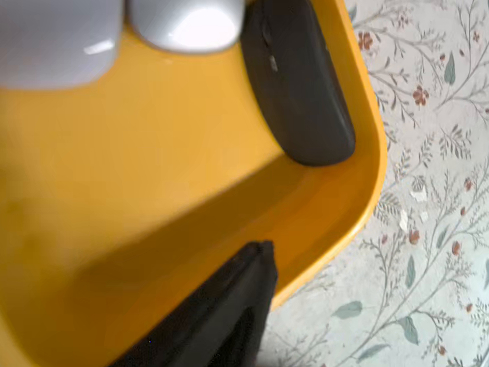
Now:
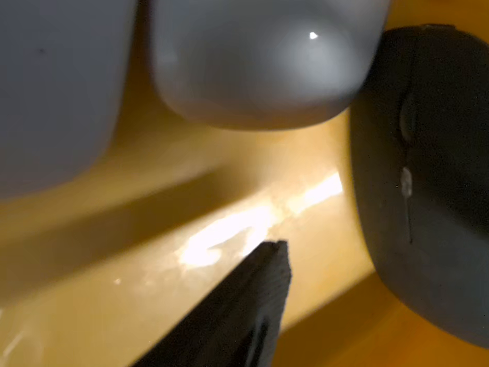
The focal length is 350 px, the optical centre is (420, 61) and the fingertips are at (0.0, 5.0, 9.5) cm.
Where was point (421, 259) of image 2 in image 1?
[293, 102]
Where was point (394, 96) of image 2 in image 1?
[257, 25]
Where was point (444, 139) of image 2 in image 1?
[284, 33]
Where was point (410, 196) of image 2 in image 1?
[277, 71]
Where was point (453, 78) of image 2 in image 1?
[282, 5]
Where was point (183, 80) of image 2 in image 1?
[148, 31]
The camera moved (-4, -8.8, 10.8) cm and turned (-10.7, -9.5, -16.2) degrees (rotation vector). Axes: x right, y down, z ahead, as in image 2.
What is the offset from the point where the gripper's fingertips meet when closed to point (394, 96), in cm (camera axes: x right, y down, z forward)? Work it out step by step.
Same point in image 1: (257, 25)
Lens distortion: small
Corrected for the turn = (257, 25) rotated by (10.7, 9.5, 16.2) degrees = (342, -75)
Parallax in y = -75 - 96 = -171 px
Pixels from centre = -75 - 61 = -136 px
Depth = (focal length · move down - pixels from centre · move ahead) / parallax = (350 · (-8.8) - (-136) · 10.8) / (-171) = (-3080 - (-1468.8)) / (-171) = -1611.2 / (-171) = 9.4 cm
Right of the camera = (x - centre x) · depth / focal length = (394 - 420) · 9.4 / 350 = -0.7 cm
Down from the camera = (y - centre y) · depth / focal length = (96 - 61) · 9.4 / 350 = 0.9 cm
From the fingertips = (right, down, depth) - fingertips = (-0.7, 0.9, 9.4) - (0.0, 5.0, 9.5) = (-0.7, -4.1, -0.1) cm
Is that point where the fingertips would close? no
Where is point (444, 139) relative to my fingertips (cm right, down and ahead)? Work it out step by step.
Same point in image 1: (284, 33)
Lens distortion: small
Corrected for the turn = (284, 33) rotated by (10.7, 9.5, 16.2) degrees = (365, -60)
Parallax in y = -60 - 139 = -199 px
Pixels from centre = -60 - 61 = -121 px
Depth = (focal length · move down - pixels from centre · move ahead) / parallax = (350 · (-8.8) - (-121) · 10.8) / (-199) = (-3080 - (-1306.8)) / (-199) = -1773.2 / (-199) = 8.9 cm
Right of the camera = (x - centre x) · depth / focal length = (444 - 420) · 8.9 / 350 = 0.6 cm
Down from the camera = (y - centre y) · depth / focal length = (139 - 61) · 8.9 / 350 = 2.0 cm
From the fingertips = (right, down, depth) - fingertips = (0.6, 2.0, 8.9) - (0.0, 5.0, 9.5) = (0.6, -3.0, -0.6) cm
Is that point where the fingertips would close? no
